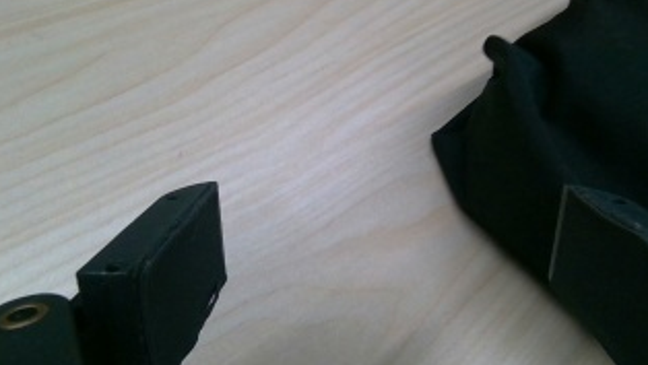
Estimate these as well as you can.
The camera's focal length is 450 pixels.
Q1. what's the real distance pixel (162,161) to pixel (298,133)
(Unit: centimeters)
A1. 4.9 centimeters

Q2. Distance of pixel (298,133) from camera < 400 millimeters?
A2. yes

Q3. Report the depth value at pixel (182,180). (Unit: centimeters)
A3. 15.4 centimeters

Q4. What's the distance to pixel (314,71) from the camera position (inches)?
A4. 7.4 inches

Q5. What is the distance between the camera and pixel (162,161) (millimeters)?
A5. 157 millimeters

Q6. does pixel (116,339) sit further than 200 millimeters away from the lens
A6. no

